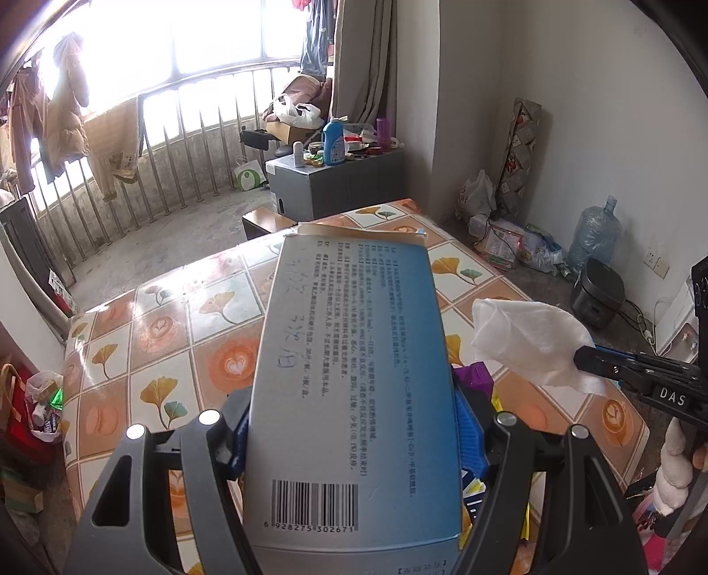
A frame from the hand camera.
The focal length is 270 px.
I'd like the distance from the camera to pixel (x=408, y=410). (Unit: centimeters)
~8 centimeters.
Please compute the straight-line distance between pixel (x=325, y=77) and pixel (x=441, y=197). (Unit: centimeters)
~100 centimeters.
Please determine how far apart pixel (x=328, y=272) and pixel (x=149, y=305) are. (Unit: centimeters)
~36 centimeters.
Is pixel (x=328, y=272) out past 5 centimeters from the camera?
Yes.
